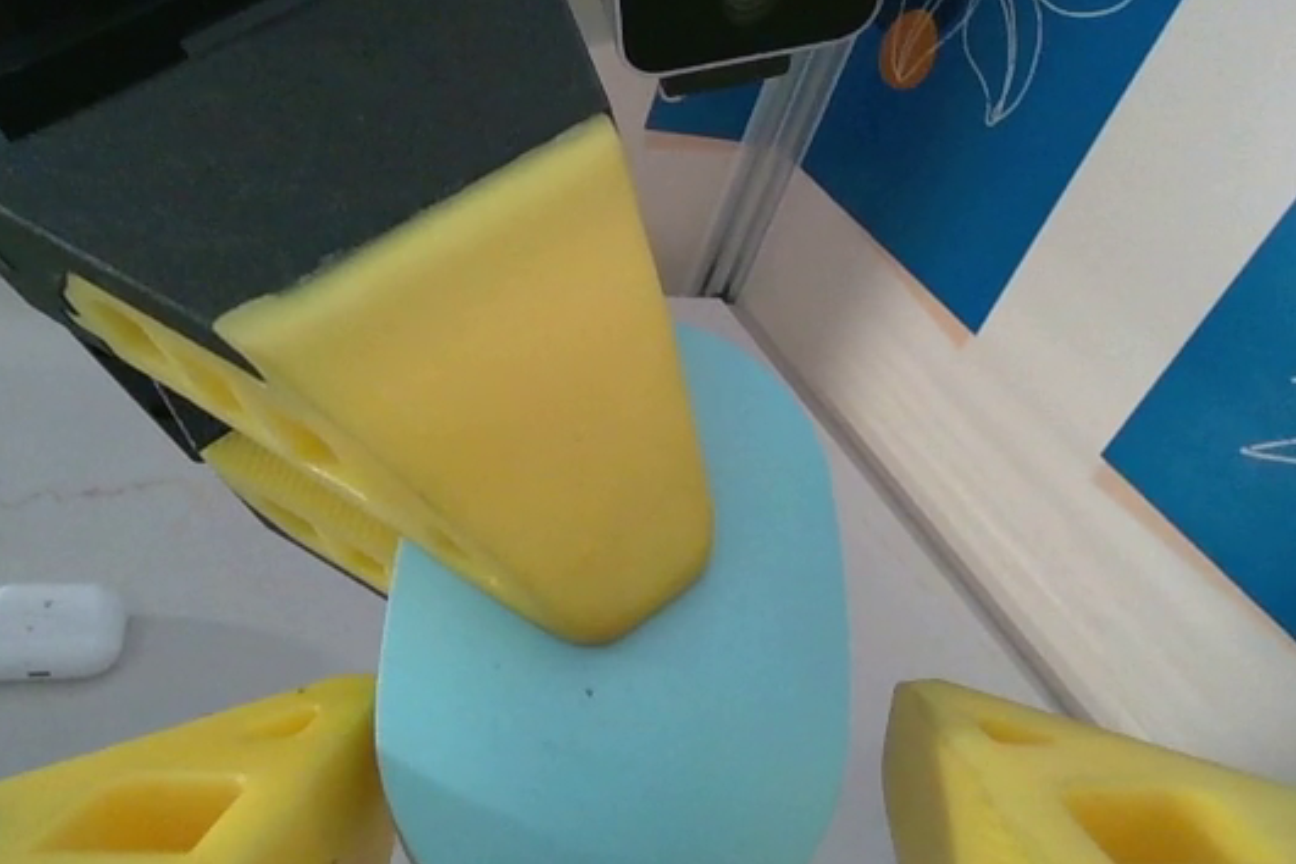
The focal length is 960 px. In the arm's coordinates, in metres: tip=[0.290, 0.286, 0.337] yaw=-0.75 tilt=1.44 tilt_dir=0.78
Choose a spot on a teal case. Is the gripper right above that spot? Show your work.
Teal case: at (638, 750)
Going straight down, the gripper lands at: (646, 724)
Gap right in the image ≈ -0.005 m
Gap up in the image ≈ -0.013 m
Image right, in the arm's axes = (cos(yaw), sin(yaw)) = (cos(-0.75), sin(-0.75)) = (0.732, -0.682)
Image up, in the arm's axes = (-sin(yaw), cos(yaw)) = (0.682, 0.732)
Move = gap right × image right + gap up × image up = -0.005 × (0.732, -0.682) + (-0.013) × (0.682, 0.732) = (-0.013, -0.006) m
Target = tip + move = (0.290, 0.286) + (-0.013, -0.006) = (0.277, 0.280) m
Length of the move = √((-0.013)² + (-0.006)²) = 0.014 m
Lined up (within 0.02 m)? 0.014 < 0.02, so yes
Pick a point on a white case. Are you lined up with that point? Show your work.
White case: at (42, 633)
Going straight down, the gripper lands at: (646, 724)
Gap right in the image ≈ -0.170 m
Gap up in the image ≈ 0.213 m
Image right, in the arm's axes = (cos(yaw), sin(yaw)) = (cos(-0.75), sin(-0.75)) = (0.732, -0.682)
Image up, in the arm's axes = (-sin(yaw), cos(yaw)) = (0.682, 0.732)
Move = gap right × image right + gap up × image up = -0.170 × (0.732, -0.682) + 0.213 × (0.682, 0.732) = (0.021, 0.272) m
Target = tip + move = (0.290, 0.286) + (0.021, 0.272) = (0.311, 0.558) m
Length of the move = √(0.021² + 0.272²) = 0.273 m
Lined up (within 0.02 m)? 0.273 ≥ 0.02, so no
